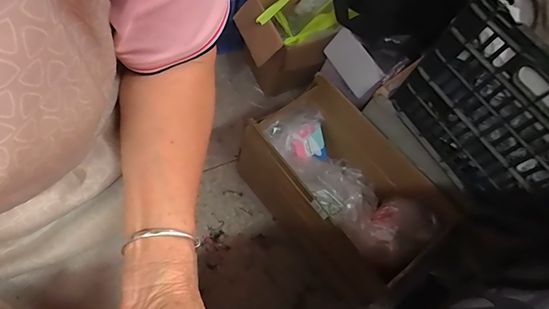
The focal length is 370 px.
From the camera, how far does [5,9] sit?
138 mm

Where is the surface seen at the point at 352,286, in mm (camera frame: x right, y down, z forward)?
(170, 297, 860)

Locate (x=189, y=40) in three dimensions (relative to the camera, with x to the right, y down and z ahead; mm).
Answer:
(-65, -87, 273)

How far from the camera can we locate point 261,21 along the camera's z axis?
3.391 ft

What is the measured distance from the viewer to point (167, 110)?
28.9cm

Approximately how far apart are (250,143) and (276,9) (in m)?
0.407

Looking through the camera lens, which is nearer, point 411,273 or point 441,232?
point 411,273

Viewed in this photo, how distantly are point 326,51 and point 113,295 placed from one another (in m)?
0.883

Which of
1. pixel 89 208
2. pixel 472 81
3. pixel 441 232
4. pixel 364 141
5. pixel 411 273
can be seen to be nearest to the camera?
pixel 89 208

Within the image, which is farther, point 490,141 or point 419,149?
point 419,149

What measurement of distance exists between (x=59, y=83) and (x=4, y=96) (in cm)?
3.2

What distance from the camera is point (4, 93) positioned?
152 mm

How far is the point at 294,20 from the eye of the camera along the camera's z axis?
118.3 centimetres

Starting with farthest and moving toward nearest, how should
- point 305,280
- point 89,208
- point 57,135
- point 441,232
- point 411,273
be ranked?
point 305,280 → point 441,232 → point 411,273 → point 89,208 → point 57,135

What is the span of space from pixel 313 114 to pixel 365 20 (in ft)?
0.873

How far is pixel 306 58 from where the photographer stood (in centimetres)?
111.9

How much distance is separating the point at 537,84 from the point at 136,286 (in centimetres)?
57.4

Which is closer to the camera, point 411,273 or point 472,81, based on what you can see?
point 472,81

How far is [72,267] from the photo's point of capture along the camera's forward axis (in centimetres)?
32.0

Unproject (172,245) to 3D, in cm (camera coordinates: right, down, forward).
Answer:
(-7.0, 6.3, 24.4)

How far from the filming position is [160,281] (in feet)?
0.747

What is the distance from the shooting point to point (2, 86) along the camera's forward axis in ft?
0.492

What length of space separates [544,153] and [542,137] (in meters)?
0.041
